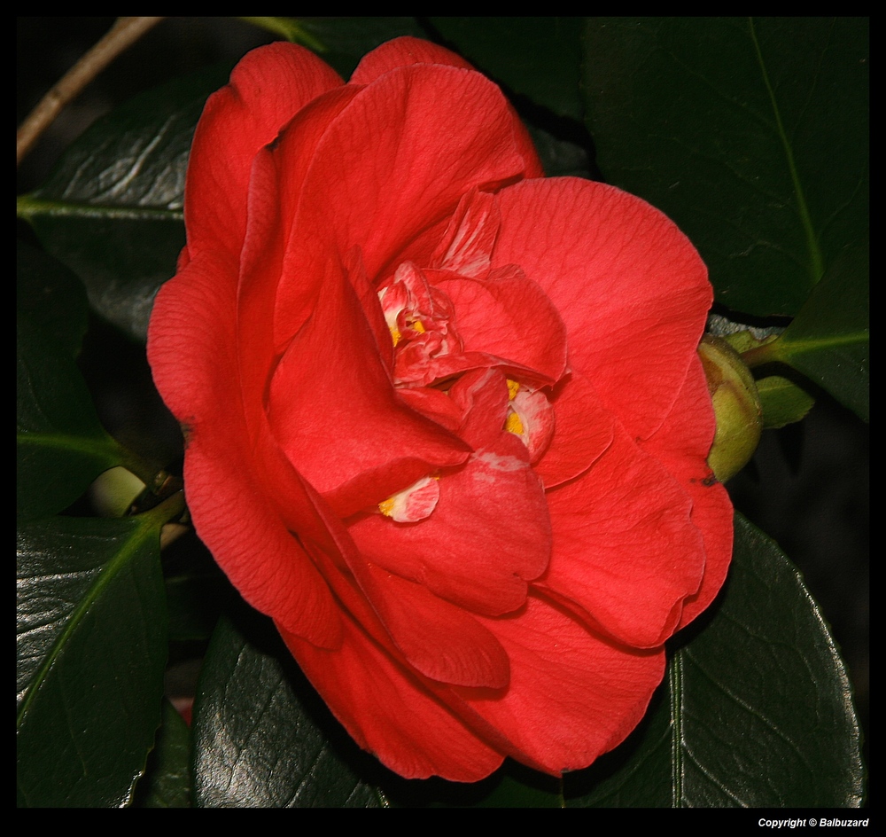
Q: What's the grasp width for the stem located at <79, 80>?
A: About 0.4 cm.
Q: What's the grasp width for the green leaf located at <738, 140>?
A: About 4.8 cm.
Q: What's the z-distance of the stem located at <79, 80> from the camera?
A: About 23.7 cm.
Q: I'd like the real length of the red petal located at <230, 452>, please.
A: About 4.3 cm.
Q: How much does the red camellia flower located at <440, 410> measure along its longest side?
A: About 9.6 cm.
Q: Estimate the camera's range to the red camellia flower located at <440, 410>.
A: About 16.5 cm.
